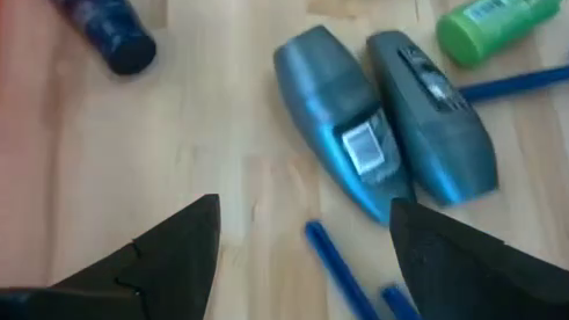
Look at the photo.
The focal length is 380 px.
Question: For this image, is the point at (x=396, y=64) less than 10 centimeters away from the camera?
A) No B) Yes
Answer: A

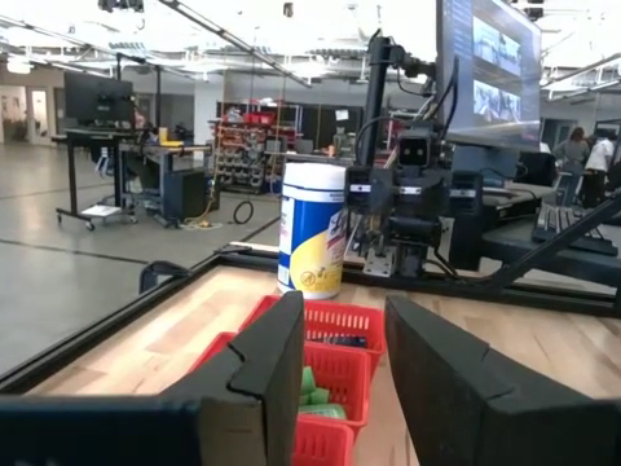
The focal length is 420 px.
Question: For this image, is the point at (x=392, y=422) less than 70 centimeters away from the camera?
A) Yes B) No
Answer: A

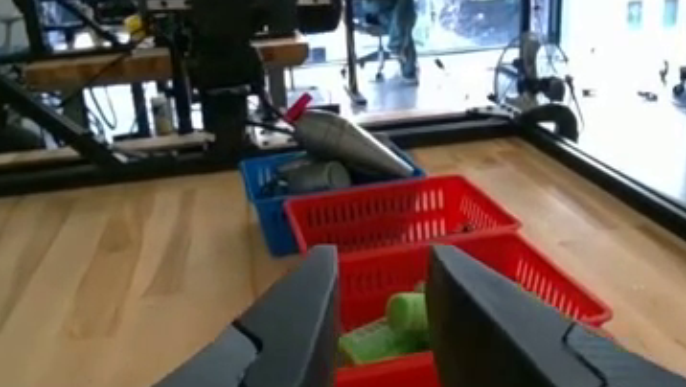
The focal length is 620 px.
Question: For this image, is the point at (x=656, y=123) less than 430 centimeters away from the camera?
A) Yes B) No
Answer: A

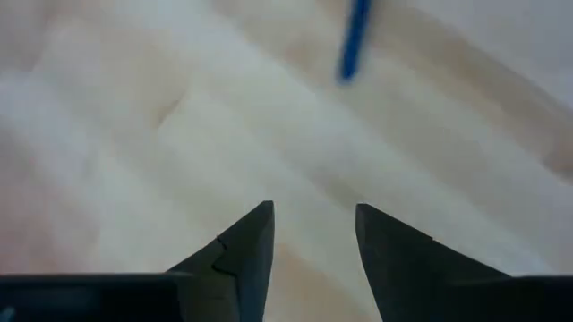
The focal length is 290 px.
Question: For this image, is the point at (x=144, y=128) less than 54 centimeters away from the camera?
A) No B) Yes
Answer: B

